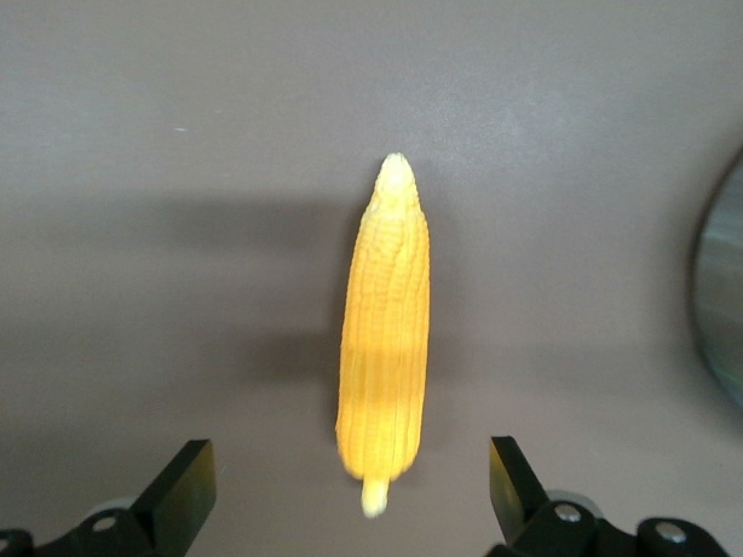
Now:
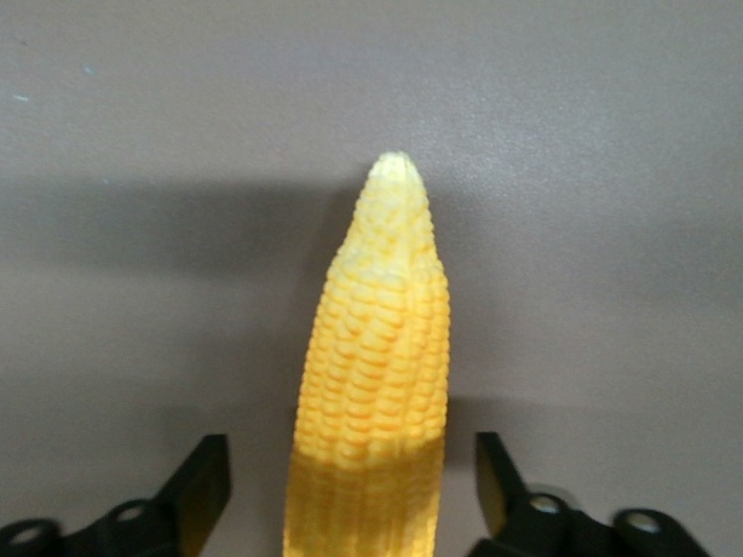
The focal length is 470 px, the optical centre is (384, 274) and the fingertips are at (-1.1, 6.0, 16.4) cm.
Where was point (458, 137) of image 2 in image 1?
[432, 141]
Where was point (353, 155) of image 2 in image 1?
[371, 156]
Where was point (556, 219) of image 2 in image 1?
[492, 187]
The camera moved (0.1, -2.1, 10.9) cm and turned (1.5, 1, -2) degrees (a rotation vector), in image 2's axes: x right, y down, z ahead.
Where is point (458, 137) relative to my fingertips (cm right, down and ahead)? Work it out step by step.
Match in image 1: (432, 141)
Lens distortion: small
With the camera's turn undone = (432, 141) rotated by (-1.5, -1, 2) degrees = (428, 156)
Parallax in x = 428 - 458 = -30 px
Pixels from centre = 428 - 384 = 44 px
Depth = (focal length · move right - pixels from centre · move ahead) / parallax = (470 · 0.1 - 44 · 10.9) / (-30) = (47 - 479.6) / (-30) = -432.6 / (-30) = 14.4 cm
Right of the camera = (x - centre x) · depth / focal length = (458 - 384) · 14.4 / 470 = 2.3 cm
Down from the camera = (y - centre y) · depth / focal length = (137 - 274) · 14.4 / 470 = -4.2 cm
Offset = (right, down, depth) - fingertips = (2.3, -4.2, 14.4) - (-1.1, 6.0, 16.4) = (3.4, -10.2, -2.0) cm
If I closed now, would that point be between the fingertips? no
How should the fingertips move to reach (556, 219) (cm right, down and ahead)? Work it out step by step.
Match in image 1: (492, 187)
Lens distortion: small
With the camera's turn undone = (492, 187) rotated by (-1.5, -1, 2) degrees = (486, 204)
Parallax in x = 486 - 556 = -70 px
Pixels from centre = 486 - 384 = 102 px
Depth = (focal length · move right - pixels from centre · move ahead) / parallax = (470 · 0.1 - 102 · 10.9) / (-70) = (47 - 1111.8) / (-70) = -1064.8 / (-70) = 15.2 cm
Right of the camera = (x - centre x) · depth / focal length = (556 - 384) · 15.2 / 470 = 5.6 cm
Down from the camera = (y - centre y) · depth / focal length = (219 - 274) · 15.2 / 470 = -1.8 cm
Offset = (right, down, depth) - fingertips = (5.6, -1.8, 15.2) - (-1.1, 6.0, 16.4) = (6.7, -7.8, -1.2) cm
If I closed now, would that point be between the fingertips? no
